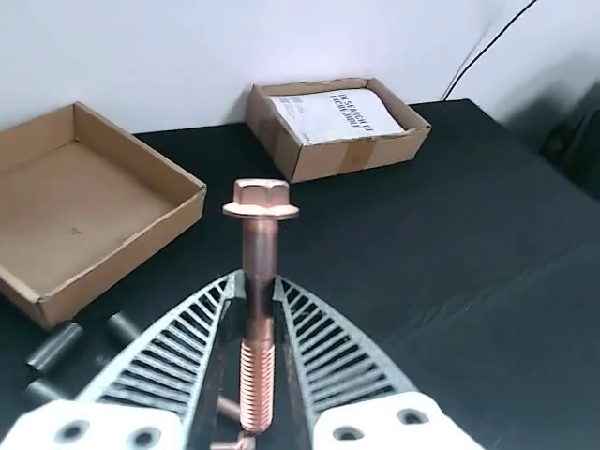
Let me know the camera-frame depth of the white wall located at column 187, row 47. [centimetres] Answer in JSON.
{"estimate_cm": 46.3}

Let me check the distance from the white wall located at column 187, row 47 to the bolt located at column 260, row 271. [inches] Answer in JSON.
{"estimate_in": 15.8}

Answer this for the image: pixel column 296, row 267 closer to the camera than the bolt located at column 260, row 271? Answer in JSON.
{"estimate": false}

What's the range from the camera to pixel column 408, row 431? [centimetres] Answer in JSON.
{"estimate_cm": 7.5}

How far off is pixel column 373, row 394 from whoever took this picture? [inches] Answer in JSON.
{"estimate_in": 3.4}

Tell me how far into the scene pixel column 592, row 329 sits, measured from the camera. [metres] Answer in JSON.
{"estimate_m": 0.451}

